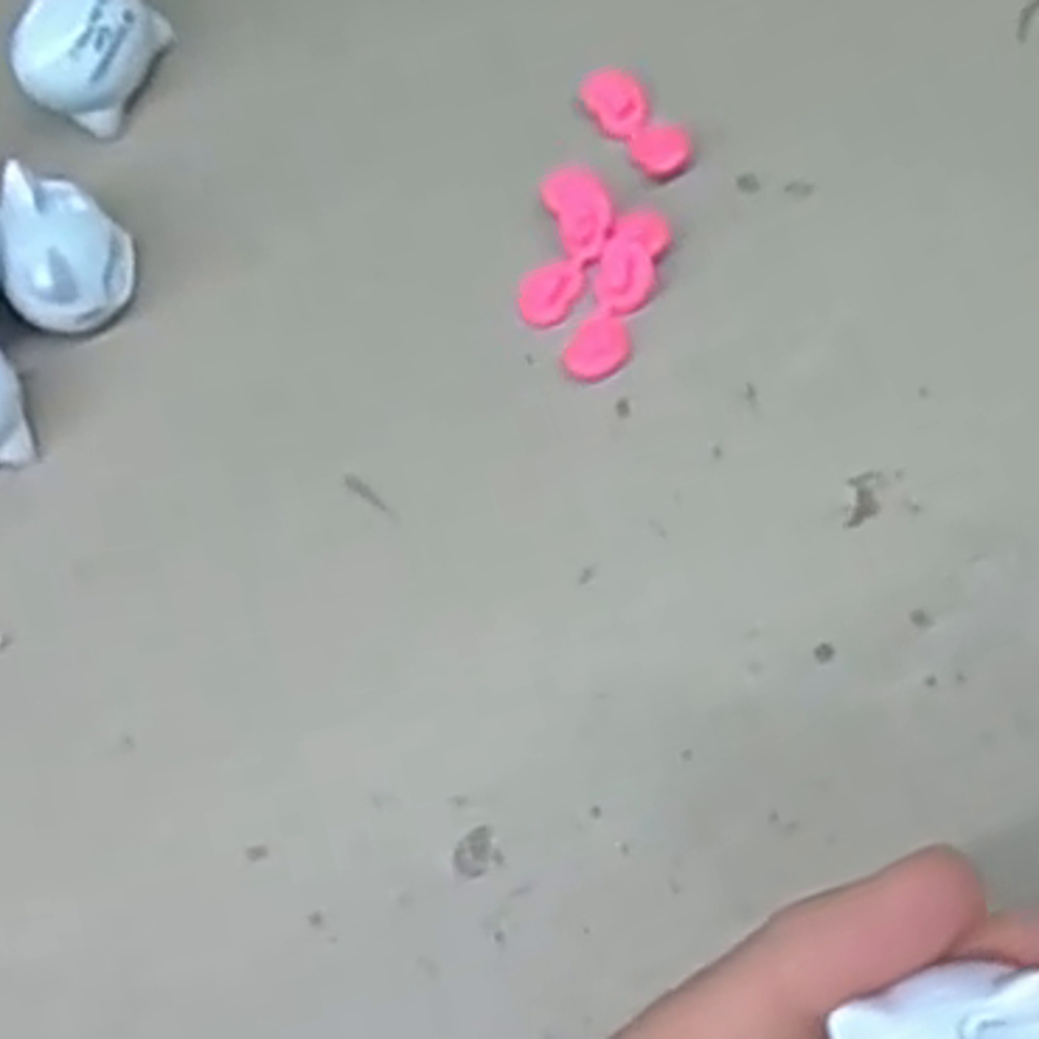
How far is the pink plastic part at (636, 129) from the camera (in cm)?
28.5
